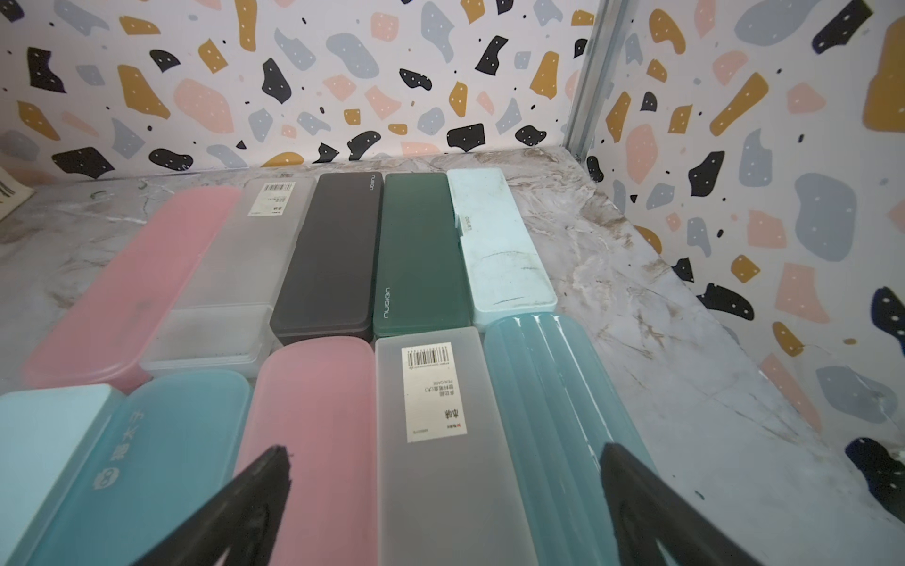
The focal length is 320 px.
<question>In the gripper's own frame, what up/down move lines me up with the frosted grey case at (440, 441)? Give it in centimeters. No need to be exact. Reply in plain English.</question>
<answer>The TCP, moving up or down in gripper coordinates to center on the frosted grey case at (440, 441), needs to go 6 cm down.</answer>
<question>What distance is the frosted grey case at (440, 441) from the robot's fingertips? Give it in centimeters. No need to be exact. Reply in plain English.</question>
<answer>The frosted grey case at (440, 441) is located 8 cm from the end effector's fingertips.</answer>
